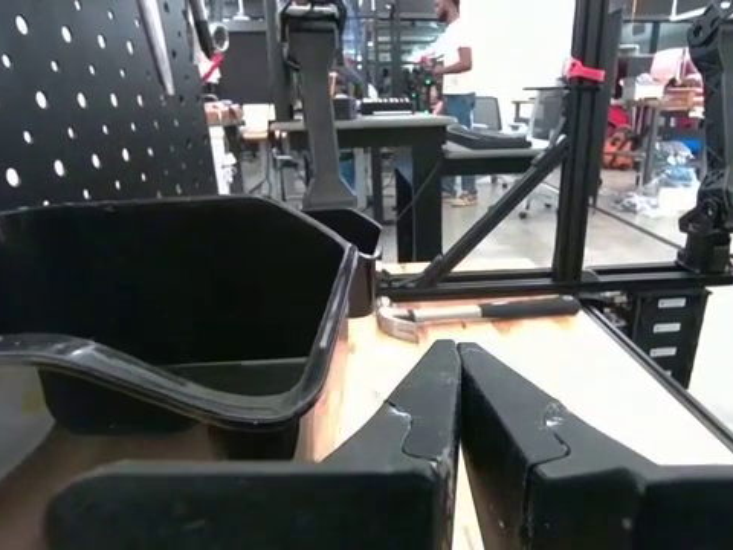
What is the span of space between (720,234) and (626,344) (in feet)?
1.021

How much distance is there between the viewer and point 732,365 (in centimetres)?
201.6

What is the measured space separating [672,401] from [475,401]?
0.510 m

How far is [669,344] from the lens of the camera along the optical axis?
2.541ft

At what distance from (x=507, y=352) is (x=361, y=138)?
78.1 cm

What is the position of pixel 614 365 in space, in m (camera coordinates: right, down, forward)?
(0.290, 0.106, 0.549)

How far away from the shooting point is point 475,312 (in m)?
0.672

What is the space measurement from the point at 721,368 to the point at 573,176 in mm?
1894

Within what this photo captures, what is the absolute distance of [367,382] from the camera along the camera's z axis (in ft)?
1.820

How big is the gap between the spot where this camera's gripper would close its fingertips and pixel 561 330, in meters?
0.584

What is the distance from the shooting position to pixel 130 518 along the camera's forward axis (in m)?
0.036

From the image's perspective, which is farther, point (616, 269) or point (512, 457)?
point (616, 269)

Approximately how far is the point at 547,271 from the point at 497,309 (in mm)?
172

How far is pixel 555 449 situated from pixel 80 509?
0.159 ft

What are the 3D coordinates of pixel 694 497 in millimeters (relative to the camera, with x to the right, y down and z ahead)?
(23, 16, 32)

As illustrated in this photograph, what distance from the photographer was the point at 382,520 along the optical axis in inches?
1.35

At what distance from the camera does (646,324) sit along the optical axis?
30.07 inches

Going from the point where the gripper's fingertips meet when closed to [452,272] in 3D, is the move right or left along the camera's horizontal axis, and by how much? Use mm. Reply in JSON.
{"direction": "right", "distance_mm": 123}

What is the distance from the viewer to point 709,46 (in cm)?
69.9

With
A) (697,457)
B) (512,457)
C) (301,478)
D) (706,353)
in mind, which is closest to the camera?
(301,478)

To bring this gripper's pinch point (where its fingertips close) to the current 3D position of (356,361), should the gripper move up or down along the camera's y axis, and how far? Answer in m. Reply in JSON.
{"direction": "down", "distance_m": 0.084}

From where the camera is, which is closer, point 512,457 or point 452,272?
point 512,457

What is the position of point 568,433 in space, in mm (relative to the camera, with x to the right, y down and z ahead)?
(26, 21, 62)

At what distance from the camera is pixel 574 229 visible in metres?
0.713

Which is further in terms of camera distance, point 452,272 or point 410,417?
point 452,272

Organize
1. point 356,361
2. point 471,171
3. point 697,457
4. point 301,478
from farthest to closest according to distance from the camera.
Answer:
point 471,171 → point 356,361 → point 697,457 → point 301,478

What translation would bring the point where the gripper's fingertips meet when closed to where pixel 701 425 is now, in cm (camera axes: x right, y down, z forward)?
(30.1, 12.5, 33.3)
